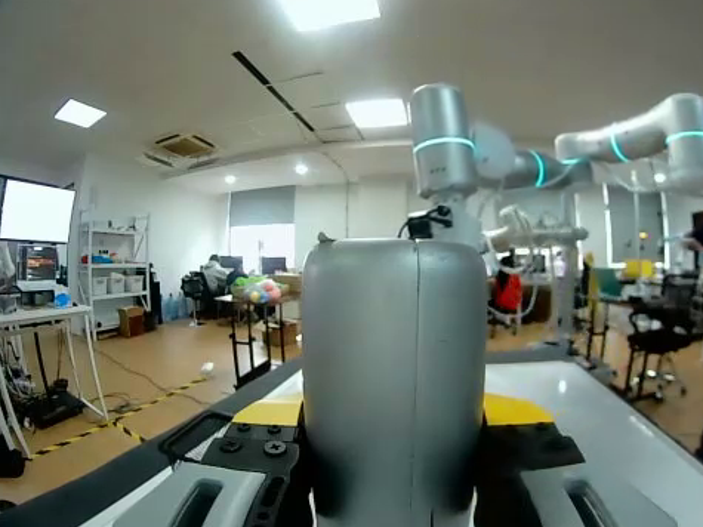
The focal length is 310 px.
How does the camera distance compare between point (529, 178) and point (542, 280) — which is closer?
point (529, 178)

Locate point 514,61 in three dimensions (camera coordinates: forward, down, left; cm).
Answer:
(190.4, -166.5, -125.4)

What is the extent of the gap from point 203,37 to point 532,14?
2.278 meters

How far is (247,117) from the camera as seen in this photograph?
10.225 ft

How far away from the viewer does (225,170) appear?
4.629 metres

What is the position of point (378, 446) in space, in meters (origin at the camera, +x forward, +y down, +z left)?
(0.069, 0.046, -0.005)

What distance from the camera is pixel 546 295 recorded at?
152.47 inches

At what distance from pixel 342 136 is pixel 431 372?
415.2 cm

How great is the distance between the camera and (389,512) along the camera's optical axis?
65 mm

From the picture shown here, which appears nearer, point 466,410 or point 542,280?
point 466,410

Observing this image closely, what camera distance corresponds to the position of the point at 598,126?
2.600 meters

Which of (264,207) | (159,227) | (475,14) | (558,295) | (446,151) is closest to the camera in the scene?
(446,151)

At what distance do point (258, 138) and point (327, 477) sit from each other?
421.1 cm

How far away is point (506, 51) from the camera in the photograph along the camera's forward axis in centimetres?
179.6

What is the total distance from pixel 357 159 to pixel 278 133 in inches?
49.63

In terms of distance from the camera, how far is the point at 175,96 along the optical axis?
7.846 feet

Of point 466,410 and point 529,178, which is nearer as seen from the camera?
point 466,410

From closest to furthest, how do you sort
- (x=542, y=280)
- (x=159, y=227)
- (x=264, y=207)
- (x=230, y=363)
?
(x=230, y=363)
(x=542, y=280)
(x=159, y=227)
(x=264, y=207)

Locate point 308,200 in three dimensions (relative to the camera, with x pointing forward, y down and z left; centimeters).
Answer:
(523.4, -105.9, 74.3)

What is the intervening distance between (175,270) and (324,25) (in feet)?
14.914

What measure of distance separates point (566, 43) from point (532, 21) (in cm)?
38.5

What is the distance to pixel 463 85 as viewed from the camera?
241.8 centimetres

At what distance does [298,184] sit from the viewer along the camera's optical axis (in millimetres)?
5336
